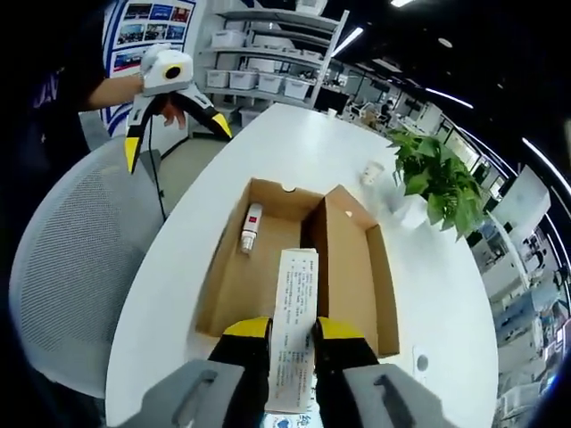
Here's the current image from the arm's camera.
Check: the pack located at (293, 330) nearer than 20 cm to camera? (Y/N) Y
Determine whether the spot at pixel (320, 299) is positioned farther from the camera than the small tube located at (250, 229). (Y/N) N
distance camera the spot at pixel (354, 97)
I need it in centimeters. 461.1 cm
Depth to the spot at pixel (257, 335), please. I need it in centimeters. 8.2 cm
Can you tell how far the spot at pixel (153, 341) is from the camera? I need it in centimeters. 19.3 cm
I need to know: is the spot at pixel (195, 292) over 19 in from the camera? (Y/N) N
